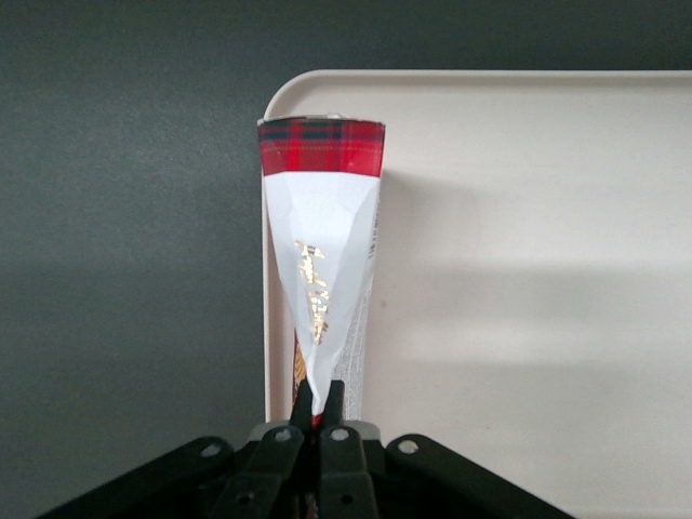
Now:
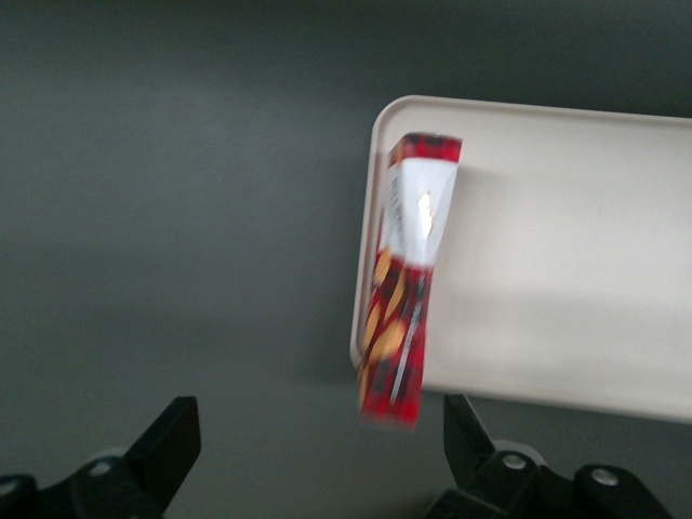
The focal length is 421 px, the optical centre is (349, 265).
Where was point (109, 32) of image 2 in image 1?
out of view
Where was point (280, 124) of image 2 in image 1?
[114, 135]
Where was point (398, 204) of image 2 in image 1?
[283, 268]
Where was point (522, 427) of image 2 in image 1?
out of view
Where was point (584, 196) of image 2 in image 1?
[609, 209]
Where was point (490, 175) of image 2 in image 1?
[458, 189]
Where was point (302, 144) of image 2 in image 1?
[153, 164]
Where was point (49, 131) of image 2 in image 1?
out of view
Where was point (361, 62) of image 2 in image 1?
[233, 23]
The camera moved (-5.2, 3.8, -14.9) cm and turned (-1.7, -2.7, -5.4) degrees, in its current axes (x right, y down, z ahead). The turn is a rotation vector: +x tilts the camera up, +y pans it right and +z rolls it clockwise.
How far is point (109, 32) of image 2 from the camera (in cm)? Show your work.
Match in image 1: out of view, so can't triangulate
Estimated depth ≈ 39.5 cm
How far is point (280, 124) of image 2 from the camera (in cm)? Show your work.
Match in image 1: (114, 135)
Lens distortion: small
Corrected for the turn = (114, 135) rotated by (1.7, 2.7, 5.4) degrees = (151, 104)
Parallax in x = 151 − 280 = -129 px
Pixels from centre = 151 − 349 = -198 px
Depth = (focal length × move right − pixels from centre × move ahead) ÷ parallax = (421 × (-5.2) − (-198) × (-14.9)) ÷ (-129) = (-2189.2 − 2950.2) ÷ (-129) = -5139.4 ÷ (-129) = 39.8 cm
